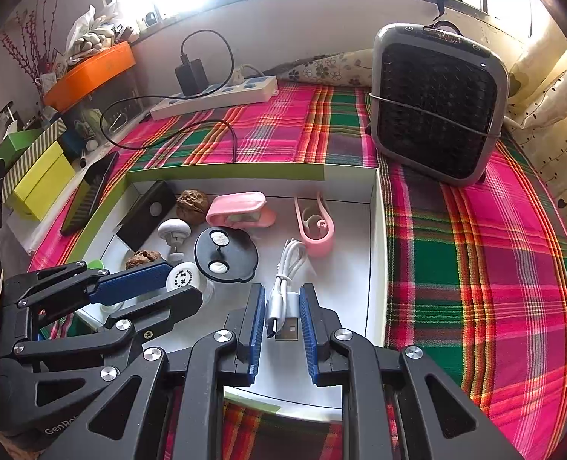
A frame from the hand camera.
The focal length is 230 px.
Q: What distance separates the spot at pixel [466, 249] from the camera? [millimeters] Number only.
A: 133
Q: what depth is the spot at pixel [195, 235] at
[millimeters] Number only.
A: 175
Q: If I'm looking through this camera, how far away is the spot at pixel [104, 173]? [millimeters] Number only.
A: 267
Q: From the camera, how far is the spot at pixel [128, 208]? [millimeters] Number only.
A: 209
